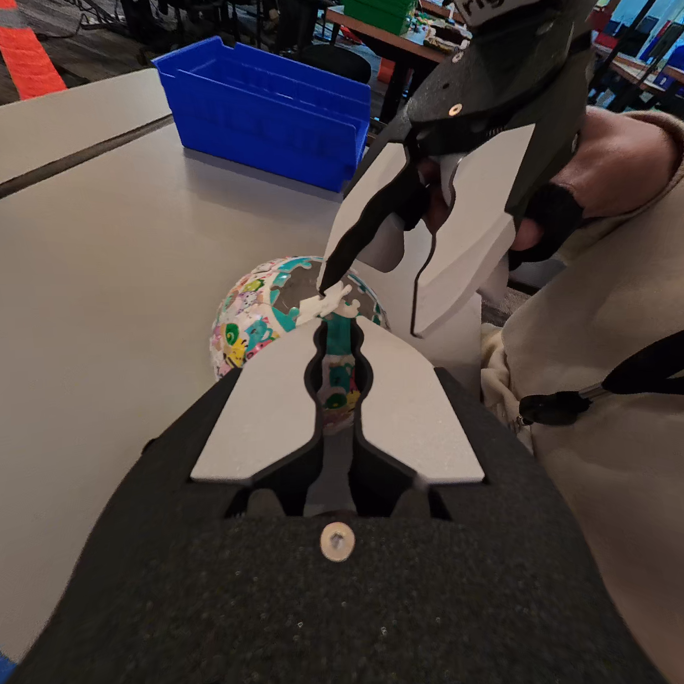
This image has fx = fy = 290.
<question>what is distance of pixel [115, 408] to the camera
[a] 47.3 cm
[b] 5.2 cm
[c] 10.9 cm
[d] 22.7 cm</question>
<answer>d</answer>
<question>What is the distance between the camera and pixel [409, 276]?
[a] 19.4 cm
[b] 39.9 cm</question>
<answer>b</answer>
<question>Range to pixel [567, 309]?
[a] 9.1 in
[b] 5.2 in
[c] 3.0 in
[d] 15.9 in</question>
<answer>a</answer>
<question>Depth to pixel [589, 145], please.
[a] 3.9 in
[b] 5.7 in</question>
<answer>b</answer>
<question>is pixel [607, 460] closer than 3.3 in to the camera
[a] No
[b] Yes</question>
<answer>a</answer>
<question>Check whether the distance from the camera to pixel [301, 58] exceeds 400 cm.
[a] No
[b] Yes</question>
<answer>a</answer>
